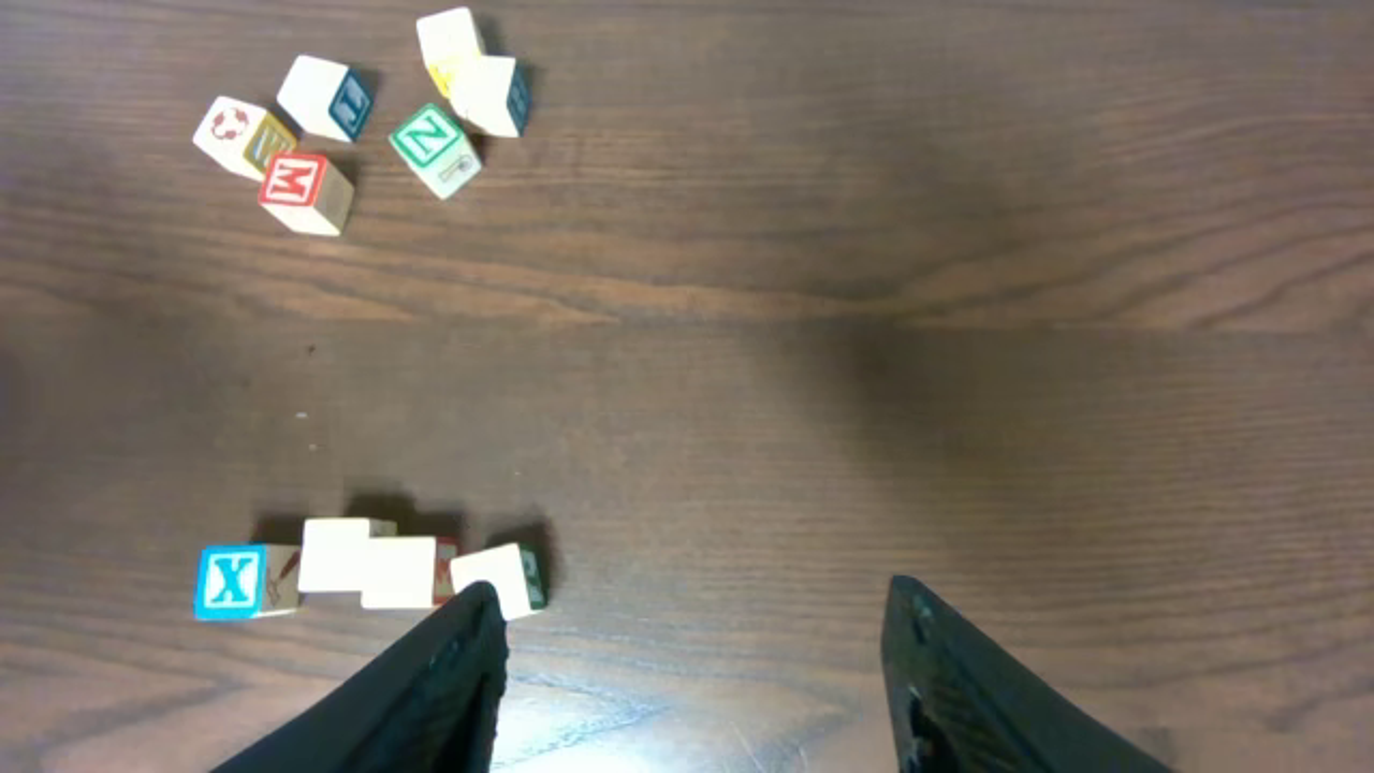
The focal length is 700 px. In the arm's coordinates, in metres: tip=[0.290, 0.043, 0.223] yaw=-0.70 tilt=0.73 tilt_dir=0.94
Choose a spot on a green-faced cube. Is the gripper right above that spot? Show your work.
Green-faced cube: at (432, 142)
Spot straight below the gripper: (711, 611)
Offset right in the picture ≈ -0.141 m
Offset up in the picture ≈ 0.226 m
Picture right, in the arm's axes = (cos(yaw), sin(yaw)) = (cos(-0.70), sin(-0.70)) = (0.765, -0.644)
Picture up, in the arm's axes = (-sin(yaw), cos(yaw)) = (0.644, 0.765)
Move = offset right × picture right + offset up × picture up = -0.141 × (0.765, -0.644) + 0.226 × (0.644, 0.765) = (0.038, 0.264) m
New position = tip + move = (0.290, 0.043) + (0.038, 0.264) = (0.328, 0.307) m
Distance to move = √(0.038² + 0.264²) = 0.267 m
Lined up (within 0.02 m)? 0.267 ≥ 0.02, so no
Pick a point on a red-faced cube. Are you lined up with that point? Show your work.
Red-faced cube: at (308, 190)
Spot straight below the gripper: (711, 611)
Offset right in the picture ≈ -0.203 m
Offset up in the picture ≈ 0.201 m
Picture right, in the arm's axes = (cos(yaw), sin(yaw)) = (cos(-0.70), sin(-0.70)) = (0.765, -0.644)
Picture up, in the arm's axes = (-sin(yaw), cos(yaw)) = (0.644, 0.765)
Move = offset right × picture right + offset up × picture up = -0.203 × (0.765, -0.644) + 0.201 × (0.644, 0.765) = (-0.026, 0.284) m
New position = tip + move = (0.290, 0.043) + (-0.026, 0.284) = (0.264, 0.327) m
Distance to move = √((-0.026)² + 0.284²) = 0.285 m
Lined up (within 0.02 m)? 0.285 ≥ 0.02, so no
